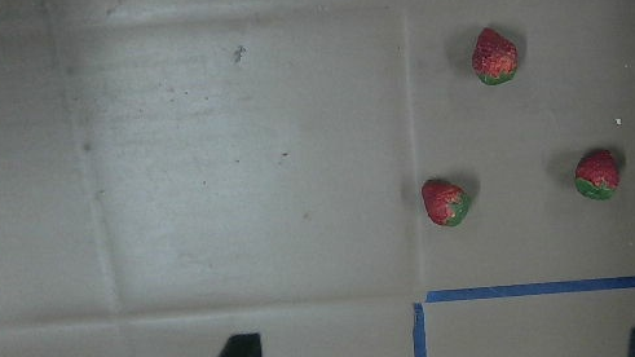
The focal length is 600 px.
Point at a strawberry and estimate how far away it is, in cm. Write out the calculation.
Position in the image: (495, 52)
Edge pixels: (487, 83), (503, 36)
Size in the image = sqrt((503 - 487)**2 + (83 - 36)**2) = 50 px
True size ~ 3.4 cm
Depth = focal length * true size / size in the image = 600 * 3.4 / 50 = 40.8 cm
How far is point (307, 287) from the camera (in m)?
0.483
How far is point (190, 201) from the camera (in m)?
0.462
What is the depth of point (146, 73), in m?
0.437
